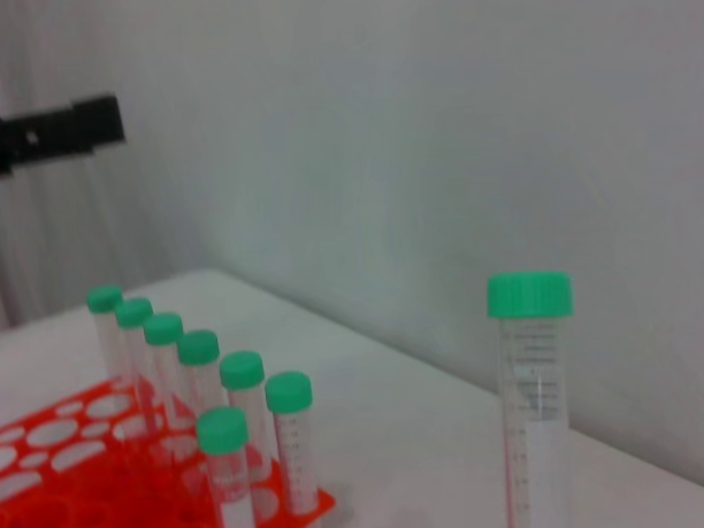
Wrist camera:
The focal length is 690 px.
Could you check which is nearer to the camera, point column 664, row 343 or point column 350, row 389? Point column 664, row 343
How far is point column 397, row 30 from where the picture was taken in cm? 48.8 cm
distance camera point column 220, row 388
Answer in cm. 36.3 cm
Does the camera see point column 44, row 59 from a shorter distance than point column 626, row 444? Nope
